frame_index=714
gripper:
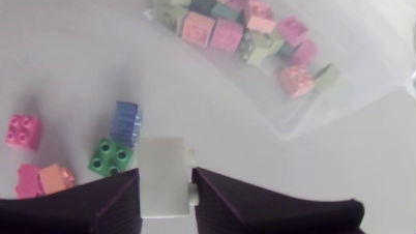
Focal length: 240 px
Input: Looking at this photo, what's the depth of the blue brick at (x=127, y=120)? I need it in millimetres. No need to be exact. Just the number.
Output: 192
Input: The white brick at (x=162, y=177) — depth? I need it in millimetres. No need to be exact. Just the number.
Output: 97
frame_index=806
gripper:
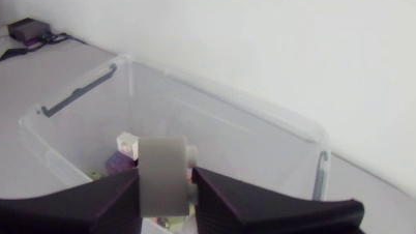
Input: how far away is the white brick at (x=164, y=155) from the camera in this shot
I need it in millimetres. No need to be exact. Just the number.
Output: 99
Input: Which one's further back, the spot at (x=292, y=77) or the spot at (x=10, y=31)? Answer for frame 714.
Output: spot at (x=10, y=31)
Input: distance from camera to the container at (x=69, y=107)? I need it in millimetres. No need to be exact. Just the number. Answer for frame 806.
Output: 237
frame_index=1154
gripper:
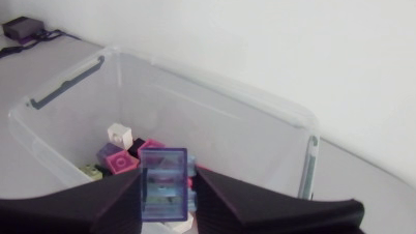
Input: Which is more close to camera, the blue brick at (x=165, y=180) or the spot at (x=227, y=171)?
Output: blue brick at (x=165, y=180)
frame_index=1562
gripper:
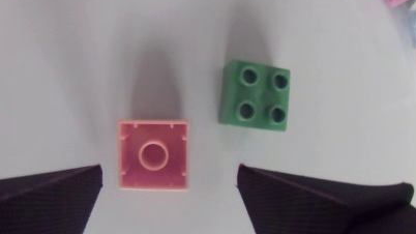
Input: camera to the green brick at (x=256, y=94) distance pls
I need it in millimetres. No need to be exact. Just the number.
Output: 111
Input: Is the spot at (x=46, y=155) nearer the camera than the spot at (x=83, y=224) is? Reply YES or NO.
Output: NO
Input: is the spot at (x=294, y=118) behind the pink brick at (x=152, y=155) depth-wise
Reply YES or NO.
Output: YES
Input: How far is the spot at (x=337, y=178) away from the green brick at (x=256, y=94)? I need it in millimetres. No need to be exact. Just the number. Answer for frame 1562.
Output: 90
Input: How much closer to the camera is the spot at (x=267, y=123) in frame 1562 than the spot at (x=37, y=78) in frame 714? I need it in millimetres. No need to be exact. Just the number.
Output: 106
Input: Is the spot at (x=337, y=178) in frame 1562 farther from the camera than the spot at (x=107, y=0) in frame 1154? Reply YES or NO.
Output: NO
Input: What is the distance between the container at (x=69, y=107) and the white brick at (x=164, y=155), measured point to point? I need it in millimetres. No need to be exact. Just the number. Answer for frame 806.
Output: 197
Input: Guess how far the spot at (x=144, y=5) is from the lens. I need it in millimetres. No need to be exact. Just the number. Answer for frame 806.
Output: 533
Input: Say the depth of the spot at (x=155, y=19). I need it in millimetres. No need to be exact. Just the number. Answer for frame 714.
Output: 286
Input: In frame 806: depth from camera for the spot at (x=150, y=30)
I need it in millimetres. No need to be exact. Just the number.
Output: 568
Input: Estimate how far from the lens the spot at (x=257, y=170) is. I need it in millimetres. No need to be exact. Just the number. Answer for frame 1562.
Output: 93
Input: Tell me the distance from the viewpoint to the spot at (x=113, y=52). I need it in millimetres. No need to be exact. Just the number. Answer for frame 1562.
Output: 118
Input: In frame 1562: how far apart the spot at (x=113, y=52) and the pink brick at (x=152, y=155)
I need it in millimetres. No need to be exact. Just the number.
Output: 61
